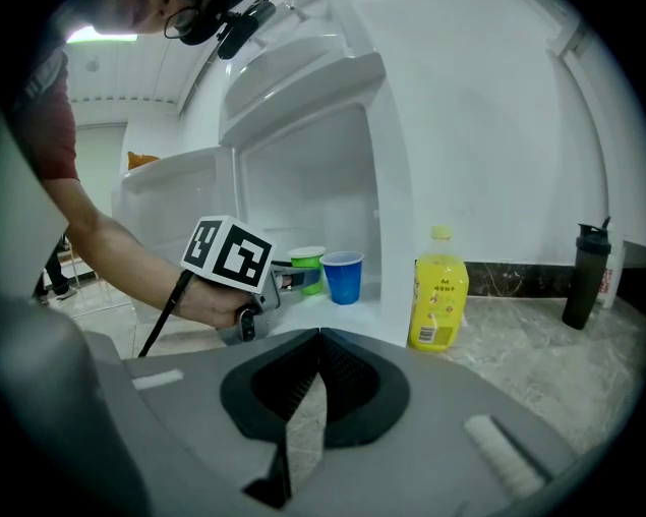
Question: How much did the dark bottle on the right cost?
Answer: Can't tell from the photo.

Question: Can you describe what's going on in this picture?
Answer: A person wearing a head-mounted device holds a gripper with a patterned cube on it near two cups in a small white open cabinet, with bottles standing to the right.

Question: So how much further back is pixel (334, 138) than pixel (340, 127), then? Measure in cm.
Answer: 3.3 centimeters

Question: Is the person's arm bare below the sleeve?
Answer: Yes, it is.

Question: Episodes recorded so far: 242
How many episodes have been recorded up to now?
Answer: So far, 242 episodes have been recorded.

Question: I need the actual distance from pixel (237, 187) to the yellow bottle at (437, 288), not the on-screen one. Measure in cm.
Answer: 38.9 centimeters

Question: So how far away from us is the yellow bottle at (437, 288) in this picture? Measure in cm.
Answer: 19.5 centimeters

